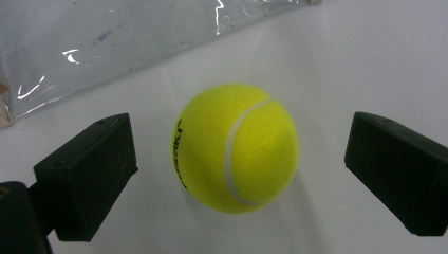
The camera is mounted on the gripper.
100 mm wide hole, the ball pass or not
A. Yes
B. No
A. Yes
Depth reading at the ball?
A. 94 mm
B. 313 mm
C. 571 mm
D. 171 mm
A. 94 mm
